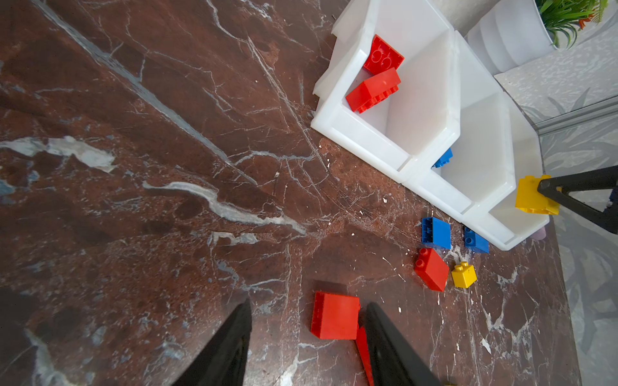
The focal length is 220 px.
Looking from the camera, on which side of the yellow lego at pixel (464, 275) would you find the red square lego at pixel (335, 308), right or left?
left
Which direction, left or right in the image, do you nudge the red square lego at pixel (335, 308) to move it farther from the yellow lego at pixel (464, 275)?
left
